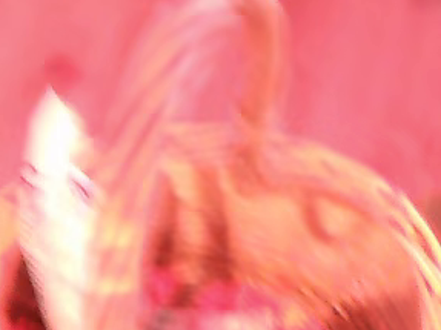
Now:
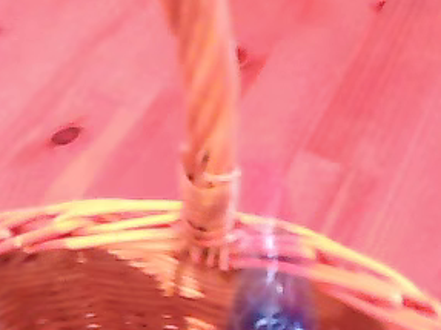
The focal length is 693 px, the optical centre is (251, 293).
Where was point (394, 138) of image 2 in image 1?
[319, 31]
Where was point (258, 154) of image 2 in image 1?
[216, 58]
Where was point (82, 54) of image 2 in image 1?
out of view
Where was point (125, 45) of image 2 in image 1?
out of view
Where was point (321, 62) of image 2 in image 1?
out of view
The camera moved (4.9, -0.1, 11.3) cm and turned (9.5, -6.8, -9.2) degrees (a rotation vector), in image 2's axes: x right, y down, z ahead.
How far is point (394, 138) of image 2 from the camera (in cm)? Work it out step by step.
Same point in image 1: (319, 31)
Lens distortion: small
With the camera's turn undone = (319, 31) rotated by (-9.5, 6.8, 9.2) degrees = (430, 171)
Parallax in x = 430 - 394 = 36 px
Pixels from centre = 430 - 251 = 179 px
Depth = (focal length * move right - pixels from centre * move ahead) / parallax = (693 * 4.9 - 179 * 11.3) / 36 = (3395.7 - 2022.7) / 36 = 1373 / 36 = 38.1 cm
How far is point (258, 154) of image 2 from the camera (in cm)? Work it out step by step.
Same point in image 1: (216, 58)
Lens distortion: small
With the camera's turn undone = (216, 58) rotated by (-9.5, 6.8, 9.2) degrees = (326, 183)
Parallax in x = 326 - 258 = 68 px
Pixels from centre = 326 - 251 = 75 px
Depth = (focal length * move right - pixels from centre * move ahead) / parallax = (693 * 4.9 - 75 * 11.3) / 68 = (3395.7 - 847.5) / 68 = 2548.2 / 68 = 37.5 cm
